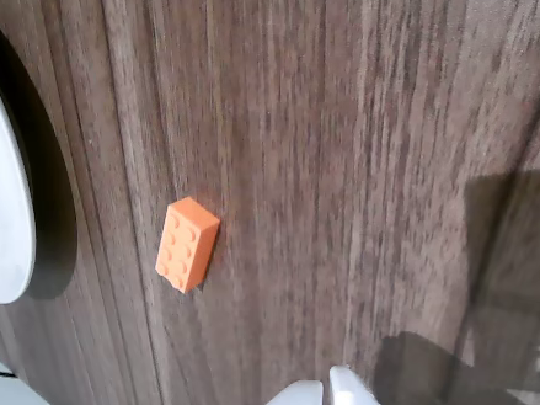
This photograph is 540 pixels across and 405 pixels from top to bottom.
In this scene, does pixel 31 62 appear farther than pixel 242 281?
Yes

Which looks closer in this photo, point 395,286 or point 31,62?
point 395,286

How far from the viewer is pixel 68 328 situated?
0.904ft

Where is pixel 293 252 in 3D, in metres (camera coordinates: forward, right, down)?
(0.141, 0.008, 0.017)

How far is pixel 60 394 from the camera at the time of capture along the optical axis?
32.8cm

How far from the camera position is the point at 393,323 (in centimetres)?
12.5

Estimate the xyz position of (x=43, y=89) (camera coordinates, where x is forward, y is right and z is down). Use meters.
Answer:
(0.204, -0.105, -0.052)

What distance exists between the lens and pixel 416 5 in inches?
3.86

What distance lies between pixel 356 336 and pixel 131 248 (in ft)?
0.381

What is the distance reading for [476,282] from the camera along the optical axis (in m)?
0.107

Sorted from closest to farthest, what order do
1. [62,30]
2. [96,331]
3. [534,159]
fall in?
1. [534,159]
2. [62,30]
3. [96,331]

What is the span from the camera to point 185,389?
210mm

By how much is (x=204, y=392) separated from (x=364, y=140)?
0.486 feet

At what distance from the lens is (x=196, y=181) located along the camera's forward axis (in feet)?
0.524

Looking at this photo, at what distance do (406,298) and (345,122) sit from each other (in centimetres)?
5.3

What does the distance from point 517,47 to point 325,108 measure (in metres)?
0.047

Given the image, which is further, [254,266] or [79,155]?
[79,155]

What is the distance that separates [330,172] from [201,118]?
0.052 metres

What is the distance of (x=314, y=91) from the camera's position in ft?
0.392

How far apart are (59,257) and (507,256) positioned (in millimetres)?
235

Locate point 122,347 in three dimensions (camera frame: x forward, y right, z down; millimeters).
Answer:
(238, -83, 82)

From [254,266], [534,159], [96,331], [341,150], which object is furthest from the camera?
[96,331]

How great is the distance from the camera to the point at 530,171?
0.093 meters
